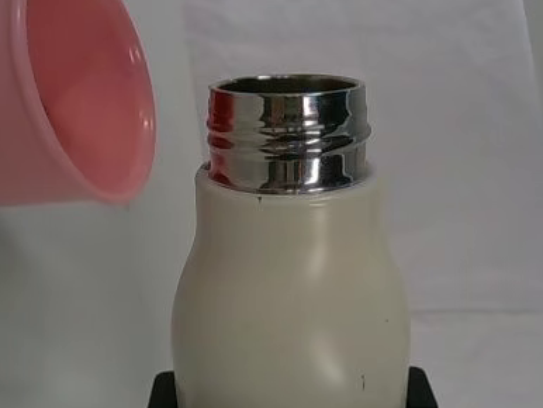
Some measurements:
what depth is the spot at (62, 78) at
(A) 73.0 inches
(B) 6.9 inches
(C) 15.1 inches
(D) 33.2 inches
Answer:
B
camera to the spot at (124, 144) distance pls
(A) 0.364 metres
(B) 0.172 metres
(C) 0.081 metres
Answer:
B
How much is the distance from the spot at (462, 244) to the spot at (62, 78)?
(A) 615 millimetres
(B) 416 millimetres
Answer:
B
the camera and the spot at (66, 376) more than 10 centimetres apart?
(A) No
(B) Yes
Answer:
B
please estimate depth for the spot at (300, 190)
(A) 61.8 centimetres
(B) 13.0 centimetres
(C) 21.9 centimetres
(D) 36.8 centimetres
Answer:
B
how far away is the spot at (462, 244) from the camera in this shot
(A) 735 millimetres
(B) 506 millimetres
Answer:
B
